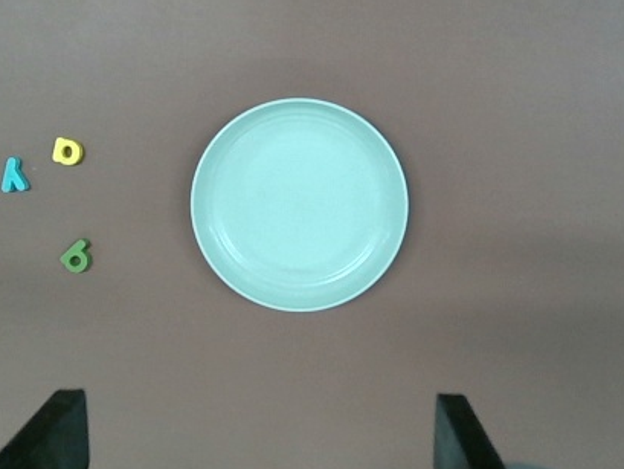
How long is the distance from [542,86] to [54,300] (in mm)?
516

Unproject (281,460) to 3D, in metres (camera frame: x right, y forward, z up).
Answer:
(-0.032, 0.630, -0.234)

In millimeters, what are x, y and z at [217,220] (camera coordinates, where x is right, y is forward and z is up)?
(-90, 560, 13)

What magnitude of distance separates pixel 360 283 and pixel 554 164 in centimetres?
21.2

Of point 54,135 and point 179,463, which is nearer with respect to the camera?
point 54,135

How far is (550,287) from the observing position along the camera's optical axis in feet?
1.89

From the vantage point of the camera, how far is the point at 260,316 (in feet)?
1.95

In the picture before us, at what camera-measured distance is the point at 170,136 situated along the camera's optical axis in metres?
0.55

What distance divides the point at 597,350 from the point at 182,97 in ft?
1.55

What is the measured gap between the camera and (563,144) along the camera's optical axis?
54.3 cm

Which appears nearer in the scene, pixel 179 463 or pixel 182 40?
pixel 182 40

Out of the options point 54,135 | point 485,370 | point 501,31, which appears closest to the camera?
point 501,31

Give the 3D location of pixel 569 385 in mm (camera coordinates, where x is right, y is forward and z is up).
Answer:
(256, 598, -150)

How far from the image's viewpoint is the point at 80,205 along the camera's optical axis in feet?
1.88

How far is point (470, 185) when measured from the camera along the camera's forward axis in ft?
1.82

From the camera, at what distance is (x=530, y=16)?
1.698 ft

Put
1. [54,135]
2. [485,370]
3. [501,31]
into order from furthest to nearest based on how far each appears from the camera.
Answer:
1. [485,370]
2. [54,135]
3. [501,31]

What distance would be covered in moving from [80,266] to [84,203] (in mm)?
62

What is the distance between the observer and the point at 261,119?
533 millimetres

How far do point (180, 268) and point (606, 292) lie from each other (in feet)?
1.36

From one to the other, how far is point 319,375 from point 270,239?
0.15 metres

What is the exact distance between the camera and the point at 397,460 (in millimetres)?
625

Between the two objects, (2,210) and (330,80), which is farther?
(2,210)
